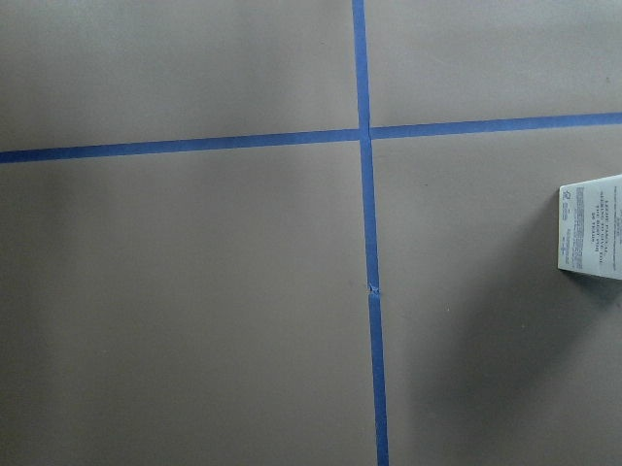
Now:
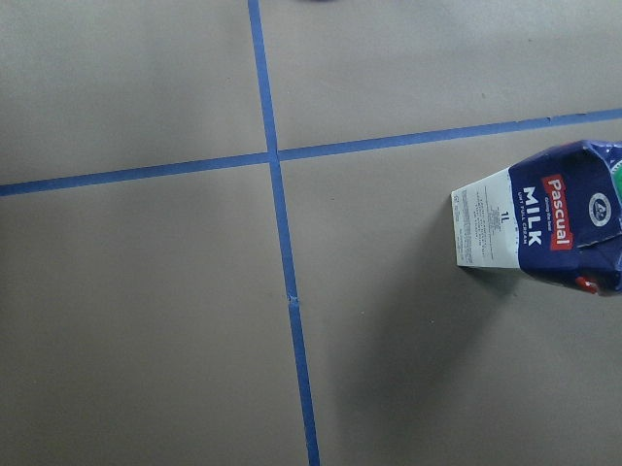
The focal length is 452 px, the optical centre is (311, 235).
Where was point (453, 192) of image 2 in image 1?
[562, 187]
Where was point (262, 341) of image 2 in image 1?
[338, 331]
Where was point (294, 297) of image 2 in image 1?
[376, 288]
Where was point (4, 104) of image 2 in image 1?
[82, 59]
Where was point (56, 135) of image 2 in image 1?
[136, 96]
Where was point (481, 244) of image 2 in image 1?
[599, 250]
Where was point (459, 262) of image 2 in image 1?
[561, 265]
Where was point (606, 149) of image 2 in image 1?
out of view
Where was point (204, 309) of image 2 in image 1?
[280, 292]
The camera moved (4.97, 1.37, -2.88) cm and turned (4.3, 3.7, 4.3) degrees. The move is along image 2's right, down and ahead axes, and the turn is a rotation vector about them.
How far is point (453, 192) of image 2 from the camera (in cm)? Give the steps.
Match in image 1: (562, 187)
Lens distortion: small
Corrected for the turn = (562, 187) rotated by (-4.3, -3.7, -4.3) degrees = (521, 205)
Shift in x = 521 − 453 = 68 px
Pixels from centre = 521 − 311 = 210 px
Depth = (focal length × move right − pixels from centre × move ahead) ÷ shift = (452 × 4.97 − 210 × (-2.88)) ÷ 68 = (2246.44 − (-604.8)) ÷ 68 = 2851.24 ÷ 68 = 41.9 cm
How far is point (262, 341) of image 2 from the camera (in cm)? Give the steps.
Match in image 1: (338, 331)
Lens distortion: small
Corrected for the turn = (338, 331) rotated by (-4.3, -3.7, -4.3) degrees = (318, 366)
Shift in x = 318 − 262 = 56 px
Pixels from centre = 318 − 311 = 7 px
Depth = (focal length × move right − pixels from centre × move ahead) ÷ shift = (452 × 4.97 − 7 × (-2.88)) ÷ 56 = (2246.44 − (-20.16)) ÷ 56 = 2266.6 ÷ 56 = 40.5 cm
